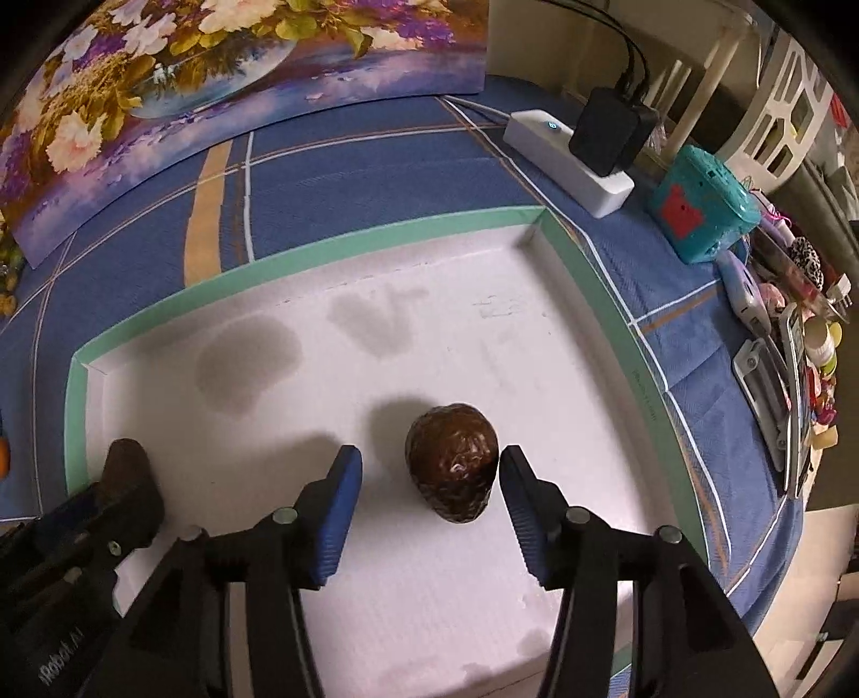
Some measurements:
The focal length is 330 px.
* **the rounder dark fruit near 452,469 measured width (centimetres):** 3
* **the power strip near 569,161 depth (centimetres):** 20
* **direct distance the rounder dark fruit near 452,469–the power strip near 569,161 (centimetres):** 24
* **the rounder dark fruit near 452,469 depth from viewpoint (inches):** 4
